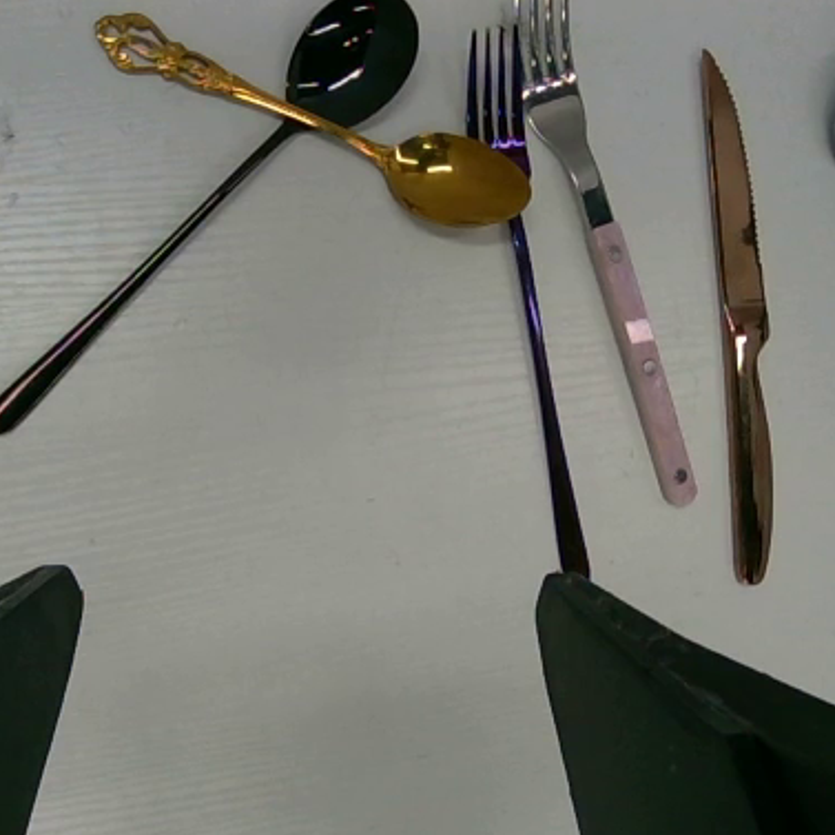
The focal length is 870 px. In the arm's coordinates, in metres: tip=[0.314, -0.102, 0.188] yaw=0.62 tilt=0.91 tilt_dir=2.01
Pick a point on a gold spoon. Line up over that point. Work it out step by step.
Gold spoon: pixel (459, 178)
Going straight down, the gripper lands at: (221, 537)
Gap right in the image ≈ 0.082 m
Gap up in the image ≈ 0.130 m
Image right, in the arm's axes = (cos(yaw), sin(yaw)) = (cos(0.62), sin(0.62)) = (0.814, 0.581)
Image up, in the arm's axes = (-sin(yaw), cos(yaw)) = (-0.581, 0.814)
Move = gap right * image right + gap up * image up = 0.082 * (0.814, 0.581) + 0.130 * (-0.581, 0.814) = (-0.009, 0.153) m
New position = tip + move = (0.314, -0.102) + (-0.009, 0.153) = (0.305, 0.051) m
Distance to move = sqrt((-0.009)^2 + 0.153^2) = 0.153 m
Lined up before the move (within 0.02 m)? 0.153 >= 0.02, so no
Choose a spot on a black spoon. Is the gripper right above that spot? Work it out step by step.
Black spoon: pixel (353, 52)
Going straight down, the gripper lands at: (221, 537)
Gap right in the image ≈ 0.043 m
Gap up in the image ≈ 0.170 m
Image right, in the arm's axes = (cos(yaw), sin(yaw)) = (cos(0.62), sin(0.62)) = (0.814, 0.581)
Image up, in the arm's axes = (-sin(yaw), cos(yaw)) = (-0.581, 0.814)
Move = gap right * image right + gap up * image up = 0.043 * (0.814, 0.581) + 0.170 * (-0.581, 0.814) = (-0.064, 0.163) m
New position = tip + move = (0.314, -0.102) + (-0.064, 0.163) = (0.250, 0.061) m
Distance to move = sqrt((-0.064)^2 + 0.163^2) = 0.175 m
Lined up (within 0.02 m)? 0.175 >= 0.02, so no
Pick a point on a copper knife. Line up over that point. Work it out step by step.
Copper knife: pixel (736, 277)
Going straight down, the gripper lands at: (221, 537)
Gap right in the image ≈ 0.206 m
Gap up in the image ≈ 0.105 m
Image right, in the arm's axes = (cos(yaw), sin(yaw)) = (cos(0.62), sin(0.62)) = (0.814, 0.581)
Image up, in the arm's axes = (-sin(yaw), cos(yaw)) = (-0.581, 0.814)
Move = gap right * image right + gap up * image up = 0.206 * (0.814, 0.581) + 0.105 * (-0.581, 0.814) = (0.107, 0.205) m
New position = tip + move = (0.314, -0.102) + (0.107, 0.205) = (0.421, 0.103) m
Distance to move = sqrt(0.107^2 + 0.205^2) = 0.231 m
Lined up before the move (within 0.02 m)? 0.231 >= 0.02, so no
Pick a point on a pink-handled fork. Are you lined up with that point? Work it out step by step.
Pink-handled fork: pixel (614, 277)
Going straight down, the gripper lands at: (221, 537)
Gap right in the image ≈ 0.149 m
Gap up in the image ≈ 0.100 m
Image right, in the arm's axes = (cos(yaw), sin(yaw)) = (cos(0.62), sin(0.62)) = (0.814, 0.581)
Image up, in the arm's axes = (-sin(yaw), cos(yaw)) = (-0.581, 0.814)
Move = gap right * image right + gap up * image up = 0.149 * (0.814, 0.581) + 0.100 * (-0.581, 0.814) = (0.063, 0.168) m
New position = tip + move = (0.314, -0.102) + (0.063, 0.168) = (0.377, 0.066) m
Distance to move = sqrt(0.063^2 + 0.168^2) = 0.179 m
Lined up (within 0.02 m)? 0.179 >= 0.02, so no
